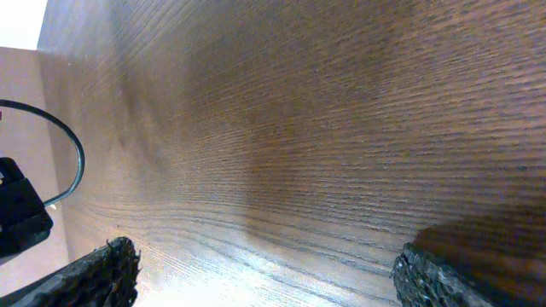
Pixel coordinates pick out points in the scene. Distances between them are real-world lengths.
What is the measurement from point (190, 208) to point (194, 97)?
0.081 meters

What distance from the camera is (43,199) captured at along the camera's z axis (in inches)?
25.09

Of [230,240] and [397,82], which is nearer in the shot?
[397,82]

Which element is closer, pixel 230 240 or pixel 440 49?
pixel 440 49

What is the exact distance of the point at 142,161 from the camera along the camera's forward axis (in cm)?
25.5

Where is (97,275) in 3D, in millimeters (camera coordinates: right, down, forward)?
(-47, 33, 74)

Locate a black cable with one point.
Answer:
(81, 160)

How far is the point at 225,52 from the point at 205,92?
0.099ft

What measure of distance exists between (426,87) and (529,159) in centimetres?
3.4

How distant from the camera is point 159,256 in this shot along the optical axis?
25.7cm

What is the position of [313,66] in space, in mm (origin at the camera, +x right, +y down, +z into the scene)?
(18, -37, 117)

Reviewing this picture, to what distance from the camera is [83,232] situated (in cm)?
48.9

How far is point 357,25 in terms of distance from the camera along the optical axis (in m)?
0.102

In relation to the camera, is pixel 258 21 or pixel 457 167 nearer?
pixel 457 167

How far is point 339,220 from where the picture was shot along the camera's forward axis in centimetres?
11.8

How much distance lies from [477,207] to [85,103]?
433 millimetres

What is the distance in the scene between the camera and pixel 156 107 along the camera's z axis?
0.221 m

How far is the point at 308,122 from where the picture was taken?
0.122 meters
